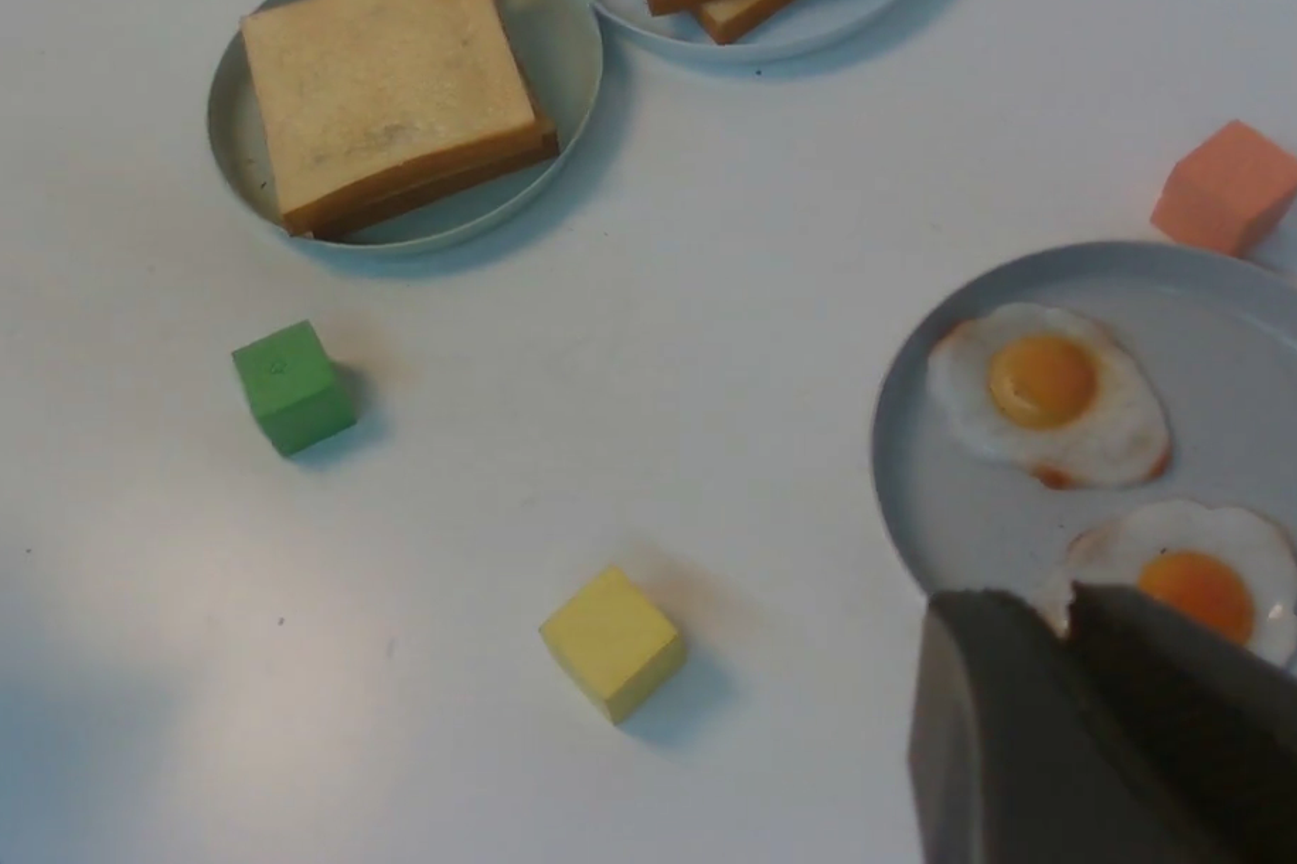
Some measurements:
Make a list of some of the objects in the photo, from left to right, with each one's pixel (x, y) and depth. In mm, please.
1. green cube: [295, 394], 506 mm
2. bread slice: [547, 146], 563 mm
3. yellow cube: [610, 639], 435 mm
4. fried egg: [1048, 393], 474 mm

